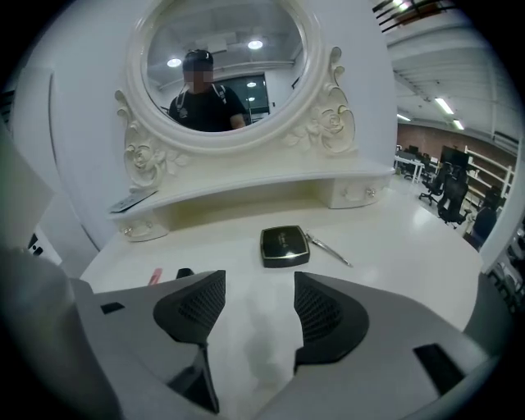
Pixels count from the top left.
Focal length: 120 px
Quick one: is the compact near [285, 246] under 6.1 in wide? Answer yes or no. Yes
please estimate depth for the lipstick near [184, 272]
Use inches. Estimated at 6 in.
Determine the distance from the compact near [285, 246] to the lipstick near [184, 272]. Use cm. The distance is about 14 cm.
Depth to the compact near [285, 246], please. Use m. Its depth is about 0.16 m.
